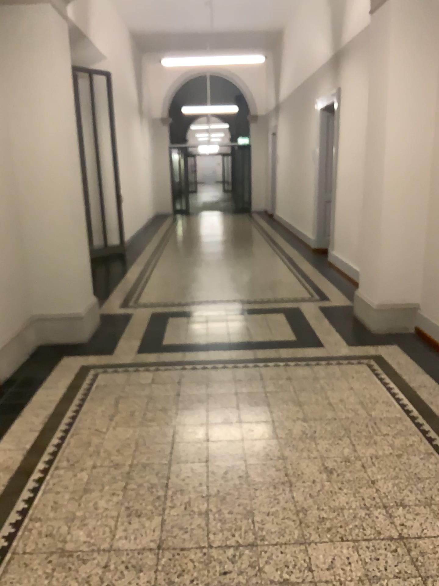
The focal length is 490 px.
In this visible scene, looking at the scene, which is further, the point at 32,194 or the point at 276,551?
the point at 32,194

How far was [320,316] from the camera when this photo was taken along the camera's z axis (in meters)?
4.95

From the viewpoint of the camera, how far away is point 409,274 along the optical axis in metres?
4.37

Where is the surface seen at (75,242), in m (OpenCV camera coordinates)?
(-1.30, -0.40, 4.48)

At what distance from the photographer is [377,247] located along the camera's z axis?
452 centimetres

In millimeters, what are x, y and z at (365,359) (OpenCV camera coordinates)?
(1165, 576, 3906)

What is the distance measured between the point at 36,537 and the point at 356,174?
4.15 metres

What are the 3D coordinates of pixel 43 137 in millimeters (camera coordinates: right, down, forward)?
(-1440, -1226, 4062)

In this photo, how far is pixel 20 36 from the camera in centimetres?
384

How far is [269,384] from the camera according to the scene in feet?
11.6

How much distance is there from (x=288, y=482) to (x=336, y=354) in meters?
1.75

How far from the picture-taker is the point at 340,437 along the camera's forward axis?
2.81 meters

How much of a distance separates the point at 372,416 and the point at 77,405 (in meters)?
1.90

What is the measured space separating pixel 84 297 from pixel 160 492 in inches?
104

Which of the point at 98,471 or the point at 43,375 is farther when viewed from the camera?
the point at 43,375

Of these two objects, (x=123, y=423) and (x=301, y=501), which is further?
(x=123, y=423)

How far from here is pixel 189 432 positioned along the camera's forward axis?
2.91m

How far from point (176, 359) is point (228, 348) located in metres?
0.49

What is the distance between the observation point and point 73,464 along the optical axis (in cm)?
261

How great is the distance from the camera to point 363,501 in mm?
2271

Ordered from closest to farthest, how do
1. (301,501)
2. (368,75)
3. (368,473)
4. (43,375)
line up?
(301,501), (368,473), (43,375), (368,75)

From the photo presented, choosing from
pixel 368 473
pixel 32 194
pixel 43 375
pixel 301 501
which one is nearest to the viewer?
pixel 301 501

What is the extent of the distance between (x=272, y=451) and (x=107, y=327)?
260 cm
